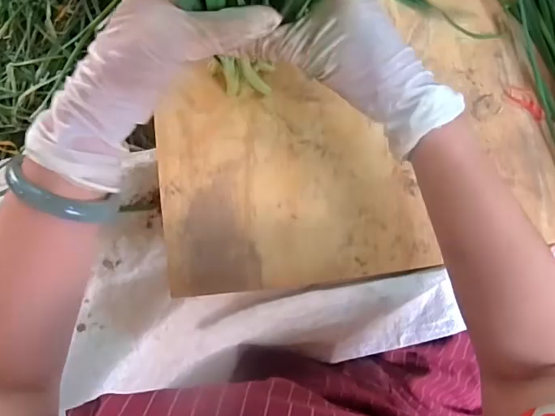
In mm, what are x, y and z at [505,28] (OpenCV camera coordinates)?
(224, -169, 424)

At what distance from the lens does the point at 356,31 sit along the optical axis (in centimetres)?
25.0

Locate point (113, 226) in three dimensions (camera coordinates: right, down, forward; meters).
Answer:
(-0.150, 0.018, 0.443)

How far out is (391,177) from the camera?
394 millimetres

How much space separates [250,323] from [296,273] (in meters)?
0.05

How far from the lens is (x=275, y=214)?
1.256ft

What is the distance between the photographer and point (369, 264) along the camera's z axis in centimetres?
38.6

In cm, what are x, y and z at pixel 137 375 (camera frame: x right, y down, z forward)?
(-11.0, 13.6, 37.5)

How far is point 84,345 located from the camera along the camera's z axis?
1.277 ft

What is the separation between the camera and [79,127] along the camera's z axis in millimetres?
236

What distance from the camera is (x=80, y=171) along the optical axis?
0.24m

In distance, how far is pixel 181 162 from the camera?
380 millimetres

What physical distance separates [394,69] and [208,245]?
0.20 metres

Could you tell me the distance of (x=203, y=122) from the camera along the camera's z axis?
15.18 inches
